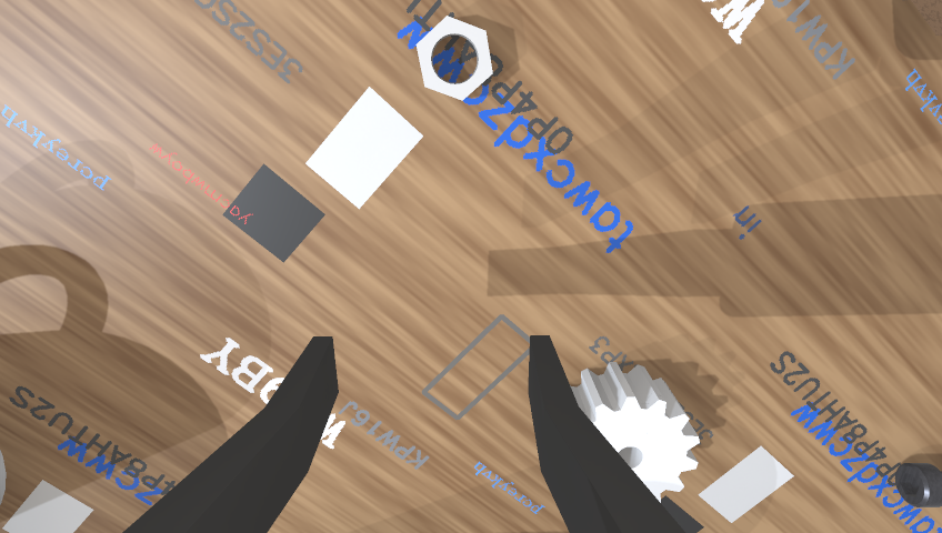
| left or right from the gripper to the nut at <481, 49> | Right. |
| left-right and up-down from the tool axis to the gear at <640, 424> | Right: 6.4cm, then down: 4.2cm. |
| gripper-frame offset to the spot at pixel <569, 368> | Right: 4.4cm, then down: 3.5cm, then forward: 5.4cm. |
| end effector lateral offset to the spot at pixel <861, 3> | Right: 12.1cm. |
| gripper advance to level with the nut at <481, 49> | 4.7cm. |
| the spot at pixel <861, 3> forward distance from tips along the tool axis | 6.0cm. |
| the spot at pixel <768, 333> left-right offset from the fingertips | Right: 11.3cm. |
